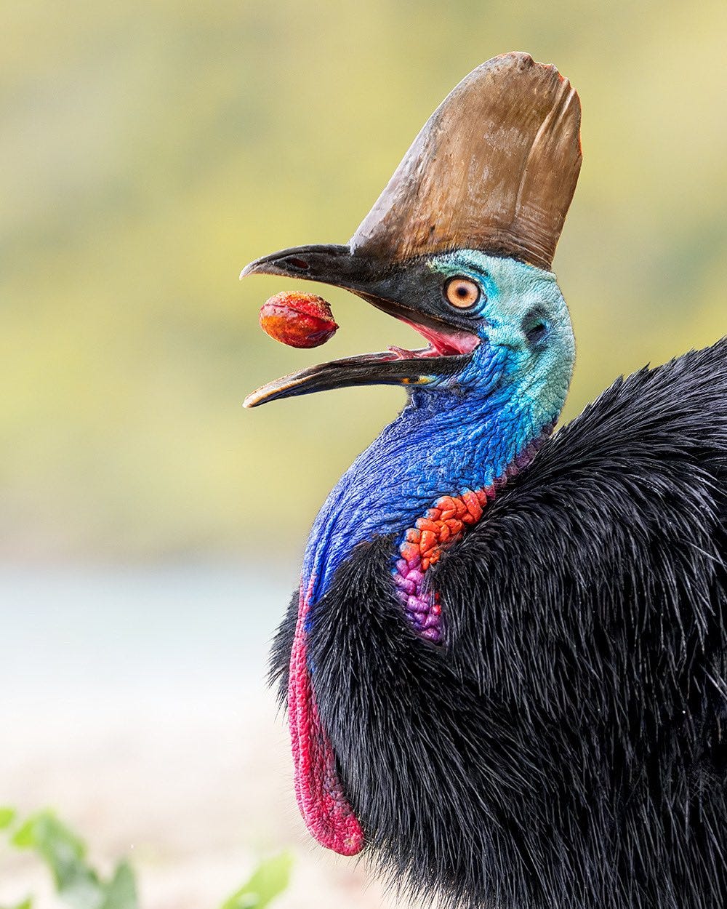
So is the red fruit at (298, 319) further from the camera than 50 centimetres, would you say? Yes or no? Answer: yes
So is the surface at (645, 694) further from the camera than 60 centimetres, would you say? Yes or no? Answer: yes
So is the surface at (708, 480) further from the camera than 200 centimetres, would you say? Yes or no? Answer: no
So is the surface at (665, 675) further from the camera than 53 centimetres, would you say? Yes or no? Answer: yes
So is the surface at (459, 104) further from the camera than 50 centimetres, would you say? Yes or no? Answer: yes
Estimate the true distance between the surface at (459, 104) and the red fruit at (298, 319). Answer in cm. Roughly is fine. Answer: They're about 15 centimetres apart.
